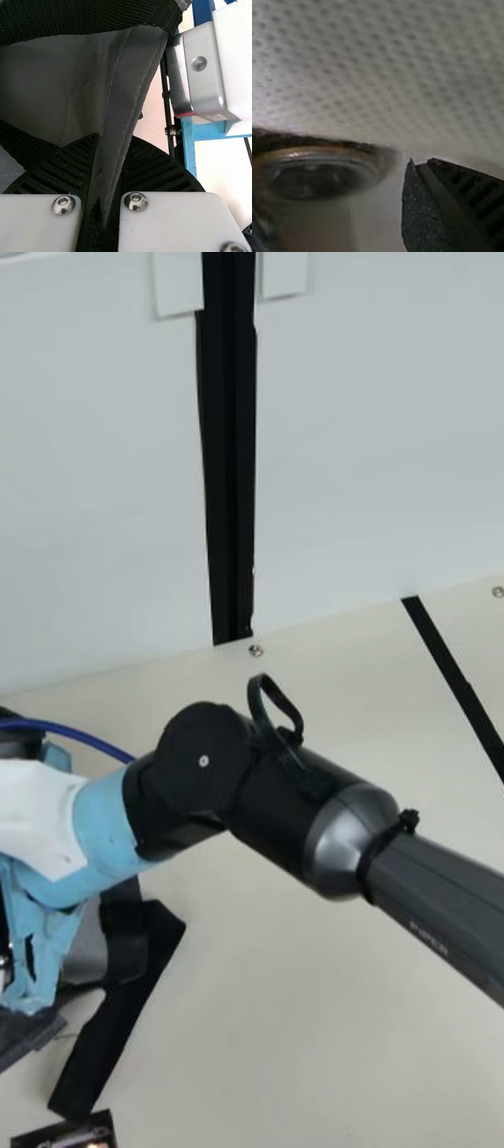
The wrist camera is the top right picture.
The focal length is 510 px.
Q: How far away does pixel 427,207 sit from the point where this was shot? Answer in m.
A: The depth is 0.106 m.
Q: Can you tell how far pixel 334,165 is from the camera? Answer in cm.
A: Depth: 20.7 cm.
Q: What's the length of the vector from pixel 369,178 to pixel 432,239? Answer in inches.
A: Close to 5.2 in.
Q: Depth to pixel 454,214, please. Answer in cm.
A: Looks like 9.8 cm.
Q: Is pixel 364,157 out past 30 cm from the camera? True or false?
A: false
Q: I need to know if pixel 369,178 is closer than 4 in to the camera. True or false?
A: false
